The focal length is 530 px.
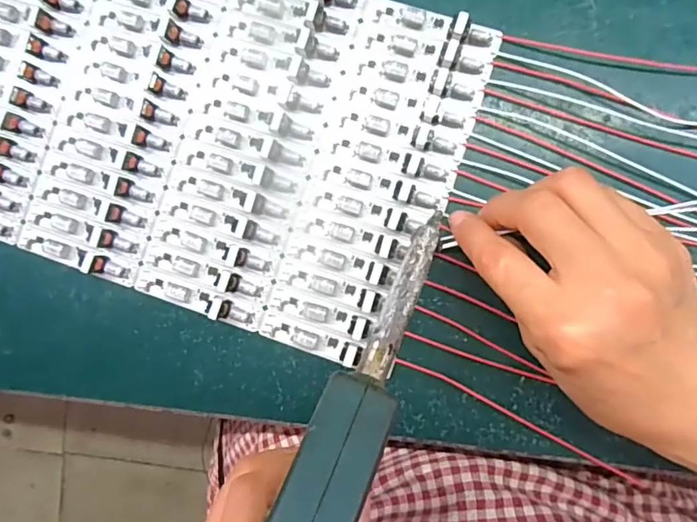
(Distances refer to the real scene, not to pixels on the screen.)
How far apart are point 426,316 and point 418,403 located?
4.6cm

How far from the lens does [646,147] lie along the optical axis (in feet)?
0.886

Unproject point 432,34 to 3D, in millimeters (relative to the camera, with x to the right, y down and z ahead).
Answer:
(44, -121, 275)

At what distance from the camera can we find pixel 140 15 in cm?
28.3

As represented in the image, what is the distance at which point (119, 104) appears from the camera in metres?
0.287

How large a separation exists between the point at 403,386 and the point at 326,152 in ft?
0.432

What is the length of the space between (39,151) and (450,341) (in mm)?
254

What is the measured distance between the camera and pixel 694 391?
217mm

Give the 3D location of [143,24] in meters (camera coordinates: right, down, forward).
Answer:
(-0.114, -0.132, 0.283)

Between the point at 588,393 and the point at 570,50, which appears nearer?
the point at 588,393

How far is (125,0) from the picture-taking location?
284 mm

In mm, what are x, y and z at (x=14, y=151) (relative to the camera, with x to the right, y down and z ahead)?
(-190, -63, 292)

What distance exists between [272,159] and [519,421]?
188mm

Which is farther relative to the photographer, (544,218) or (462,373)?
(462,373)

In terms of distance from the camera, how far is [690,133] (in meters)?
0.266

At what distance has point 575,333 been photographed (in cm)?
20.0

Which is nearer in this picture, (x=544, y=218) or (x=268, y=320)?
(x=544, y=218)

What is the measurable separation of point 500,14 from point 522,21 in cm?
1.2

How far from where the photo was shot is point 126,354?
11.85 inches

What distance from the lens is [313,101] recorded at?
279mm

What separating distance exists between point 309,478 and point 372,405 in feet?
0.108
